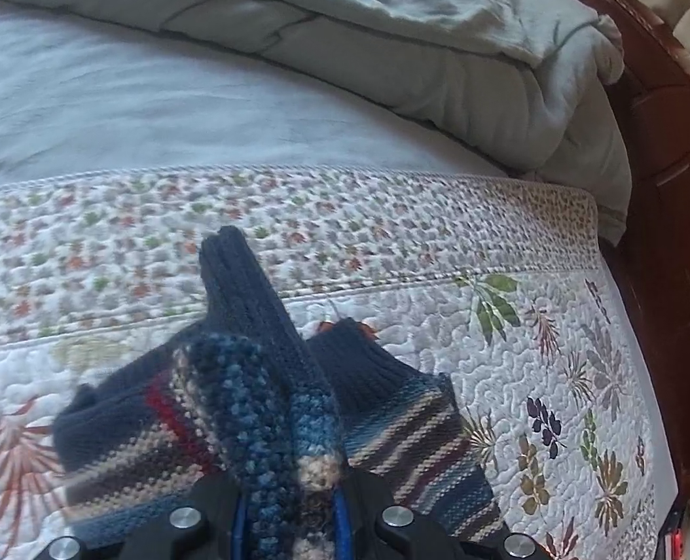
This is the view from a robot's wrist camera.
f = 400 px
From this vantage point, how far off is the point at (x=11, y=543)? In cm, please. Use a full sentence. The estimated depth of the point at (x=11, y=543) from the camera is 14.9 cm.
the point at (x=457, y=265) or the point at (x=384, y=553) nearer to camera
Use a full sentence. The point at (x=457, y=265) and the point at (x=384, y=553) differ in depth, and the closer of them is the point at (x=384, y=553).
Distance of the point at (x=546, y=519) from camera < 70 cm? (yes/no) yes
Depth estimate for the grey duvet at pixel (x=356, y=4), please. In cm, please. Use a full sentence. The grey duvet at pixel (x=356, y=4) has a depth from the camera of 46.3 cm.
Can you estimate how far the grey duvet at pixel (x=356, y=4) is from the point at (x=605, y=184)? In cm, please. Use a full sentence. Going straight from the point at (x=605, y=184) to the grey duvet at pixel (x=356, y=4) covers 60.8 cm.
Estimate how far the point at (x=452, y=282) lies from the point at (x=457, y=265) in the physical scene. In cm, please. Use a full sentence. As the crow flies, the point at (x=457, y=265) to the point at (x=452, y=282) is 3.0 cm.
How far off is the point at (x=605, y=184) from whoever took this picture? In cm, please. Use a full sentence. The range from the camera to the point at (x=605, y=184) is 71.2 cm.
